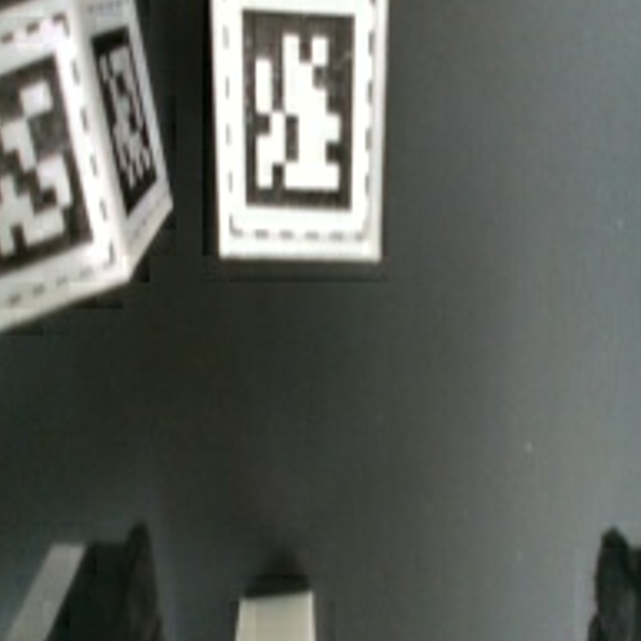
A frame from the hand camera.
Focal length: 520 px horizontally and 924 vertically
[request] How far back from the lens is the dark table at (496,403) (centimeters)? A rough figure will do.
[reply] 14 centimeters.
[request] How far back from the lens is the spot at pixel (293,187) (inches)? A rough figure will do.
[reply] 4 inches.
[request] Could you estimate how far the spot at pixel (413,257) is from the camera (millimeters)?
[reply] 132 millimeters.
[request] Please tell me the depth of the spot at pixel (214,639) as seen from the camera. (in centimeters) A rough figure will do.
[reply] 15 centimeters.
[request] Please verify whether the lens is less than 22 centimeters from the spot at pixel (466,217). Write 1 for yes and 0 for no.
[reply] 1
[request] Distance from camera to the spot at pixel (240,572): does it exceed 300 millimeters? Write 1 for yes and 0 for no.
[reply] 0
